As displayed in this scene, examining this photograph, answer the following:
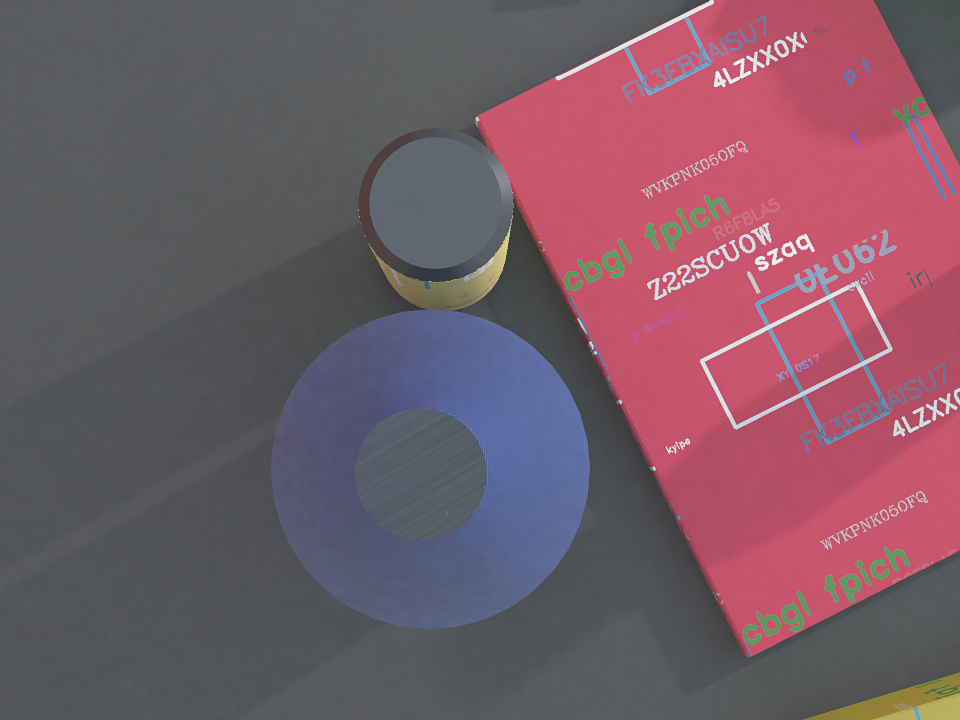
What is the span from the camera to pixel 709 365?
0.665 metres

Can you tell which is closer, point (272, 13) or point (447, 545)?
point (447, 545)

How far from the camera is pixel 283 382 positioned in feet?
2.223

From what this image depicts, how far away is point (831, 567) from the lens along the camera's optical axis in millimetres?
661

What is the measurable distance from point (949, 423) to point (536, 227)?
0.189 m

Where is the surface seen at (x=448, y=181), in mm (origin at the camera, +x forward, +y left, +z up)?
(547, 11, 61)

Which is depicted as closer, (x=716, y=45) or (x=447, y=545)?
(x=447, y=545)

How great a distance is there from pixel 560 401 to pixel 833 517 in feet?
0.859

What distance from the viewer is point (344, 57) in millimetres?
685

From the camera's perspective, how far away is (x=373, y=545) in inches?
15.88

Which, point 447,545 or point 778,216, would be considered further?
point 778,216

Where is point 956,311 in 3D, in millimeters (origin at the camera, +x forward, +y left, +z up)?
(667, -197, 20)

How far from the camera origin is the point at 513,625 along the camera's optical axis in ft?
2.207

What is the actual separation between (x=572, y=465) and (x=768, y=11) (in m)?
0.311

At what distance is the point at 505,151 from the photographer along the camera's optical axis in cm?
67.0

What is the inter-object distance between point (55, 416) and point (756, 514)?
29.5 centimetres

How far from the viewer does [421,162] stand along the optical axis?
21.55 inches
